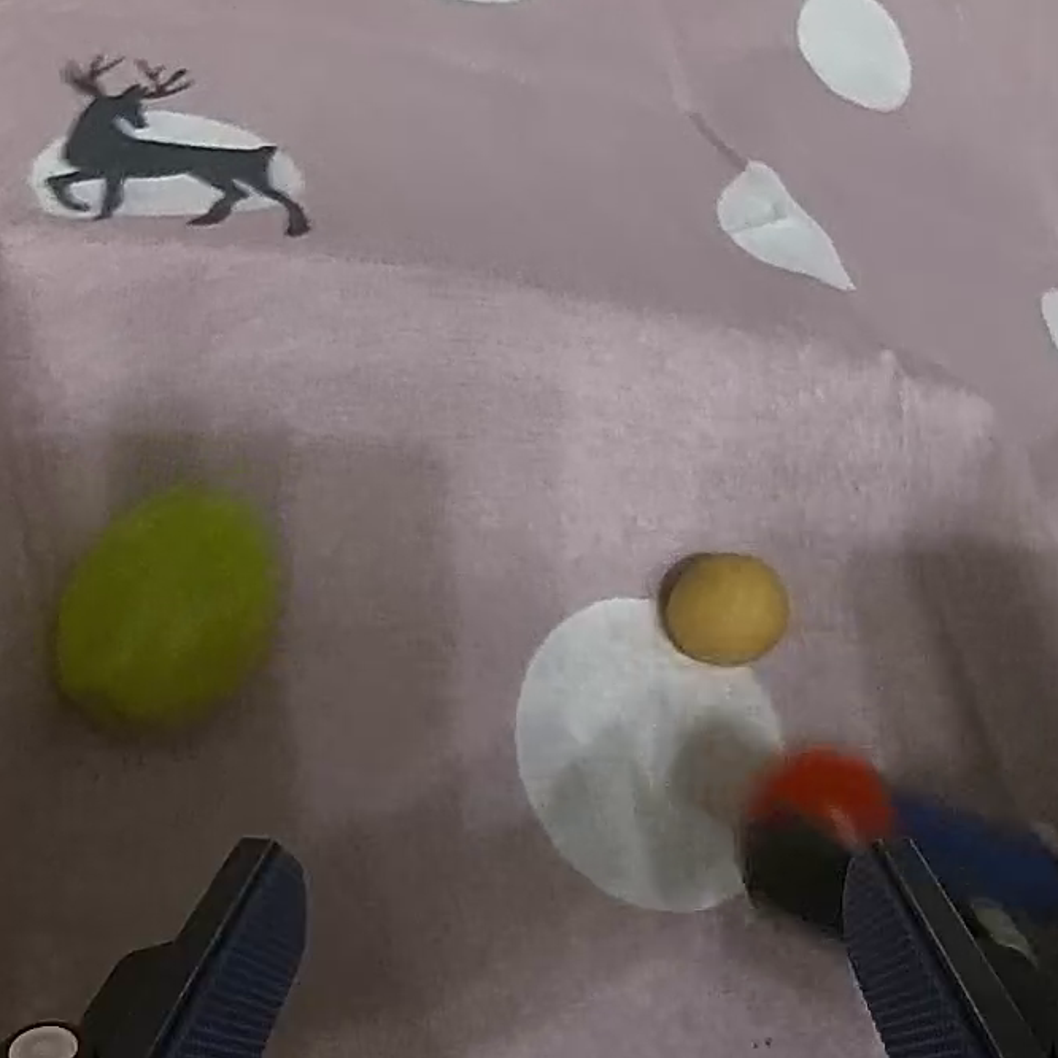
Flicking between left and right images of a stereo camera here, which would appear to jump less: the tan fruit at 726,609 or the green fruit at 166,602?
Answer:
the tan fruit
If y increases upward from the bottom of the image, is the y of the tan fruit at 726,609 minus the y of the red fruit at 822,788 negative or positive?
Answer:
positive
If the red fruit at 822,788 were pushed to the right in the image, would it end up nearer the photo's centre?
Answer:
no
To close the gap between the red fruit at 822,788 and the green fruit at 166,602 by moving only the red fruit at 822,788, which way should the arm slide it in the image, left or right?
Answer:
left
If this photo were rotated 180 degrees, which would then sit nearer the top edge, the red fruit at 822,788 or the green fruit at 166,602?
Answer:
the red fruit
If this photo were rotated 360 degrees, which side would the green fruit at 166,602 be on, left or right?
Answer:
left
